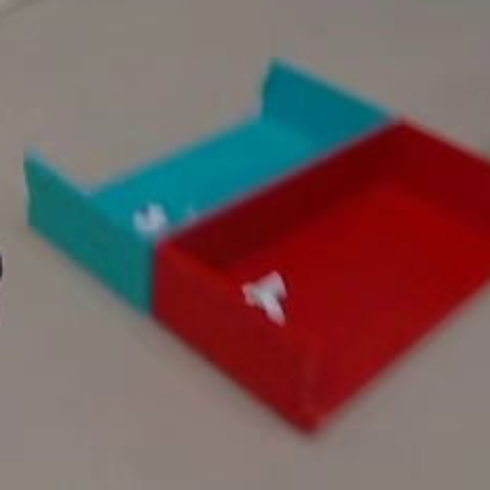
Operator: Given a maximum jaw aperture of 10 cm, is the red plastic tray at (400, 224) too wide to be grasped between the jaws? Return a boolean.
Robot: False
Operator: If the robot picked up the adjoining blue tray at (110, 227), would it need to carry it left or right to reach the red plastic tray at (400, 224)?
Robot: Right
